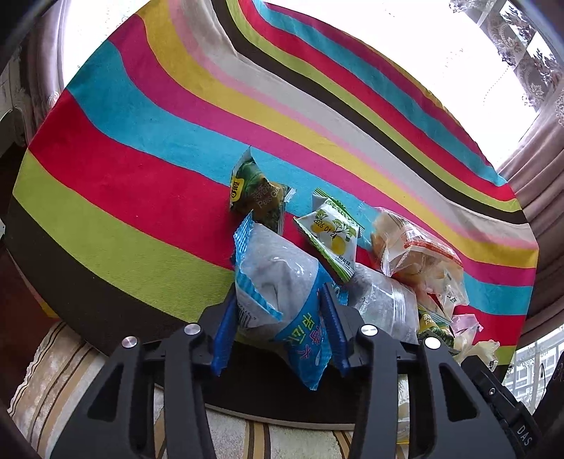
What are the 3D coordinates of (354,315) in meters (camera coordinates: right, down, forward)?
(0.032, 0.036, 0.090)

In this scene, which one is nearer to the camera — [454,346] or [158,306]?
[158,306]

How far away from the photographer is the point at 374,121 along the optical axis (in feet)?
1.136

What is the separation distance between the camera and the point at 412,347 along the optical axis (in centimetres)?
6.8

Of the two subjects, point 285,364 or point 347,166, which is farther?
point 347,166

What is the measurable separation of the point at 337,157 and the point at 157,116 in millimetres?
222

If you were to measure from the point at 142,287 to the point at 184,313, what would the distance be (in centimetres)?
3.2

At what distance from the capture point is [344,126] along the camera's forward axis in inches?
11.89

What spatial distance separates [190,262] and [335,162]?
0.205 m

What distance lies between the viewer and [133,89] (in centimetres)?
15.3

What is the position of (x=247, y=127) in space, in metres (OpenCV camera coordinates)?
(-0.040, -0.121, 0.222)

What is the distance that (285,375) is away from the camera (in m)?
0.118

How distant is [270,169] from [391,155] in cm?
25.0

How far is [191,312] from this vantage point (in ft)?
0.386

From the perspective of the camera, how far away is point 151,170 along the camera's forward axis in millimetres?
153

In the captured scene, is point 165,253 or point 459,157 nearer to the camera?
point 165,253

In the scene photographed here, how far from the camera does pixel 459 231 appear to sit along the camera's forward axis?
332 mm

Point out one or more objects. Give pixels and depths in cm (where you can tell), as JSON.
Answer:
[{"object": "blue-and-clear snack packet", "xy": [275, 268]}, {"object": "striped cushion", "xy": [53, 370]}, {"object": "striped tablecloth", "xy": [140, 176], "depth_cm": 14.7}, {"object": "white-and-green lemon packet", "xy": [331, 232], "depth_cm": 15.2}, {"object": "clear pastry bag", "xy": [412, 247]}, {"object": "green pea-cake packet", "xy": [257, 194], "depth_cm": 14.5}]
